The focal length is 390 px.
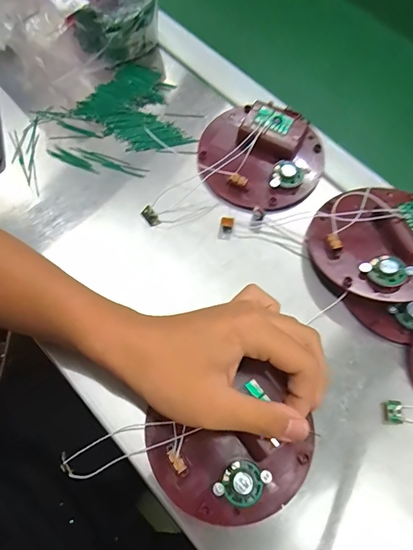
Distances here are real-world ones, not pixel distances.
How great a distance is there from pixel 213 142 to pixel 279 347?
23.2 cm

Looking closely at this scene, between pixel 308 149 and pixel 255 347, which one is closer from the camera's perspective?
pixel 255 347

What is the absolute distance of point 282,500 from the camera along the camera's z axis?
27.4 cm

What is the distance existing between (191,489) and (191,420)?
7.1 centimetres

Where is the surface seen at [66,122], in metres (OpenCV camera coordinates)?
(-0.148, -0.162, 0.413)

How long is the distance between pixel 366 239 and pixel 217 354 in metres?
0.183

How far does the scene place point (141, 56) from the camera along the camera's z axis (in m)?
0.444

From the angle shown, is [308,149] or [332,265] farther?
[308,149]

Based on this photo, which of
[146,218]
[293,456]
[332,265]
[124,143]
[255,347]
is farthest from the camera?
[124,143]

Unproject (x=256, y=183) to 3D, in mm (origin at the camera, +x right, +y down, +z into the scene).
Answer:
(47, -87, 372)

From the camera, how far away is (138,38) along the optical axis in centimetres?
42.3

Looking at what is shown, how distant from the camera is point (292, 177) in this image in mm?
368

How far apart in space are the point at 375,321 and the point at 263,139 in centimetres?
19.6

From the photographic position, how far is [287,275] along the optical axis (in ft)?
1.137

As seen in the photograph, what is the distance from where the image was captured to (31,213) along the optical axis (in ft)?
1.211

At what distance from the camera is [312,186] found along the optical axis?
37.4 centimetres

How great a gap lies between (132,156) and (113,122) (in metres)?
0.043

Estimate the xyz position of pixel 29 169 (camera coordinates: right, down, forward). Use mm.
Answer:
(-176, -105, 389)

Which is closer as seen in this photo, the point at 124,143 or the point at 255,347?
the point at 255,347

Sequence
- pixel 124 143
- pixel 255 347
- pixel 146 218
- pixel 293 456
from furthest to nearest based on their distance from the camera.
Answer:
pixel 124 143 > pixel 146 218 > pixel 293 456 > pixel 255 347

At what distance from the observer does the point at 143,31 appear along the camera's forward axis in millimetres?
420

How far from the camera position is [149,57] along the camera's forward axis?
17.79 inches

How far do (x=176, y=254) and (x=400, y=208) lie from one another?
0.195 m
